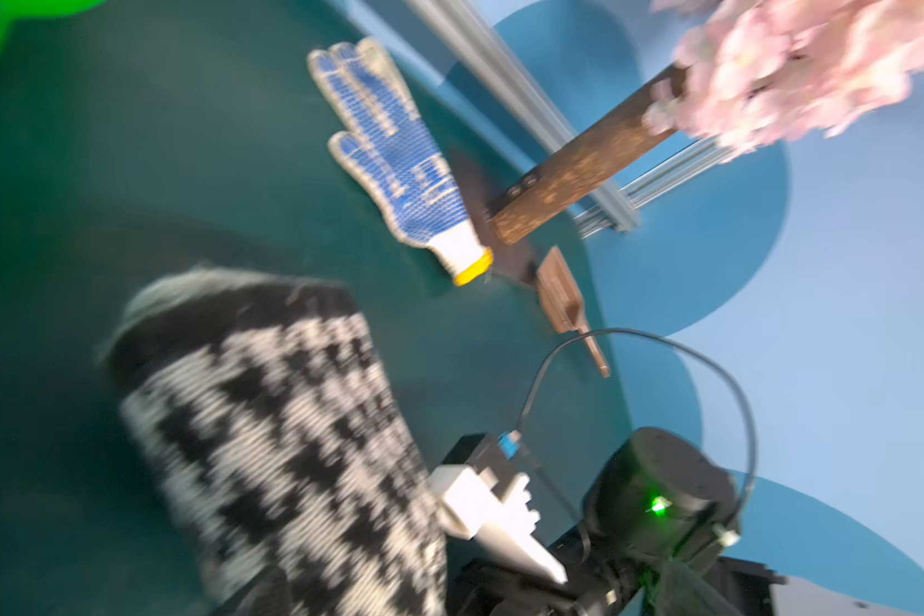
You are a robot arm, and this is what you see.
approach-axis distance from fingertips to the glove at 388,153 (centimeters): 28.1
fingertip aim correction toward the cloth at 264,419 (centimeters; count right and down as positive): -6.2, -2.2
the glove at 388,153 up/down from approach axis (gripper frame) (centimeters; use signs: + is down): -8.8
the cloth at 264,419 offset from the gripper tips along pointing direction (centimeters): 2.8
